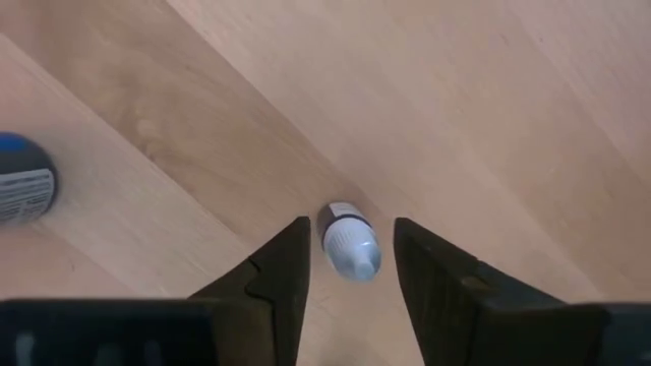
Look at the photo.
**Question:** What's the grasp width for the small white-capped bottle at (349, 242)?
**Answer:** 2.1 cm

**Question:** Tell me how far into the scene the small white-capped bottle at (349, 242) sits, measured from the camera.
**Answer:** 11.4 cm

